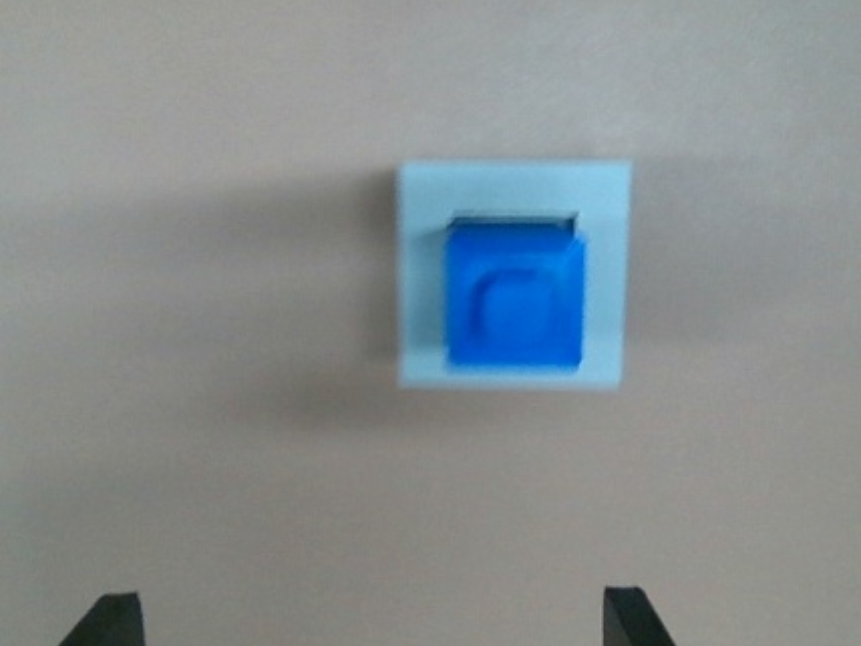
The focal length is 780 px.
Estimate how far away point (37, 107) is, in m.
0.390
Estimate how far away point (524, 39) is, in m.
0.371
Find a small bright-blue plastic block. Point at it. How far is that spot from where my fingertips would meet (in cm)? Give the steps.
Where the fingertips would meet: at (380, 583), depth ≈ 15.5 cm
Small bright-blue plastic block: at (515, 270), depth ≈ 26.7 cm
Forward = object depth − fingertip depth = 26.7 − 15.5 = 11.2 cm
Right of the fingertips ≈ 3.9 cm
Down from the fingertips ≈ -6.9 cm
Total distance = √(forward² + right² + down²) = √(11.2² + 3.9² + (-6.9)²) = 13.7 cm
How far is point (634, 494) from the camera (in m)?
0.406
